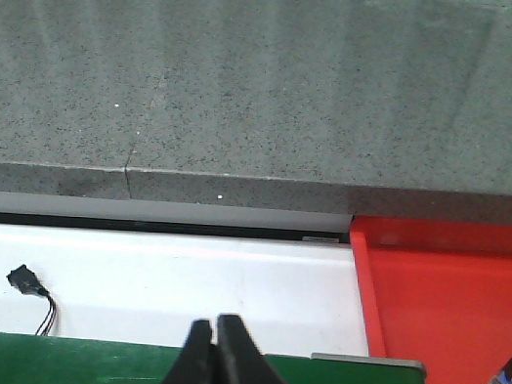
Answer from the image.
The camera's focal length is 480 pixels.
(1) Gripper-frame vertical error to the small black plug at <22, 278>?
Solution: The gripper should go 145 mm down.
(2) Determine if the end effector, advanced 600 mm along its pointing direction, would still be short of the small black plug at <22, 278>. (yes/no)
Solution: No.
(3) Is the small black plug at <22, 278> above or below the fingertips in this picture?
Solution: In the picture, the small black plug at <22, 278> is above the fingertips.
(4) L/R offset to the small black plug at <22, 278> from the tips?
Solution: Close to 187 mm to the left.
